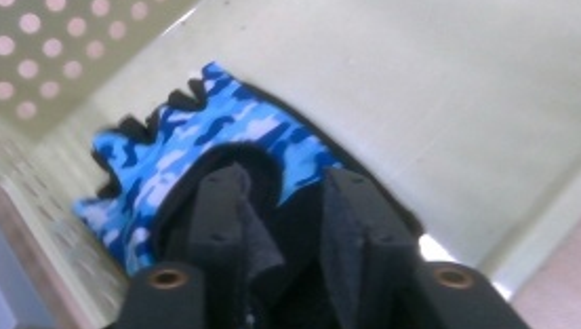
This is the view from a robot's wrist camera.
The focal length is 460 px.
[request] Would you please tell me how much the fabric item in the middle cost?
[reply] Can't tell its price.
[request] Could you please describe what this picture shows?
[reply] A black gripper is positioned over a blue camouflage fabric item with black trim, lying inside a pale plastic basket with holes in its sides.
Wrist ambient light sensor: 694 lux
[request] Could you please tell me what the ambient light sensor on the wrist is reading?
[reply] The wrist ambient light sensor is reading 694 lux.
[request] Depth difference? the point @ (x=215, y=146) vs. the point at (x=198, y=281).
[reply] About 0.11 metres.
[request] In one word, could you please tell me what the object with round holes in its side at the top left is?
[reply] Basket
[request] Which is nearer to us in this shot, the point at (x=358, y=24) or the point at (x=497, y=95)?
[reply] The point at (x=497, y=95).
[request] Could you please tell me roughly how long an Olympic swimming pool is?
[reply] An Olympic swimming pool is 50 metres long.
